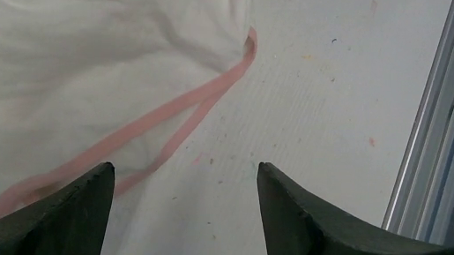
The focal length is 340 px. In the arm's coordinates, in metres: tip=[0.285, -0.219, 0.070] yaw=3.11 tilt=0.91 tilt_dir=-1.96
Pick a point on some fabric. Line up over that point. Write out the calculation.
Fabric: pixel (89, 41)
Where the gripper would land: (148, 151)
Offset right in the picture ≈ -0.034 m
Offset up in the picture ≈ 0.061 m
Picture right, in the arm's axes = (cos(yaw), sin(yaw)) = (cos(3.11), sin(3.11)) = (-1.000, 0.032)
Picture up, in the arm's axes = (-sin(yaw), cos(yaw)) = (-0.032, -1.000)
Move = offset right × picture right + offset up × picture up = -0.034 × (-1.000, 0.032) + 0.061 × (-0.032, -1.000) = (0.032, -0.062) m
New position = tip + move = (0.285, -0.219) + (0.032, -0.062) = (0.317, -0.281) m
Distance to move = √(0.032² + (-0.062)²) = 0.070 m
Lined up to begin with (within 0.02 m)? 0.070 ≥ 0.02, so no
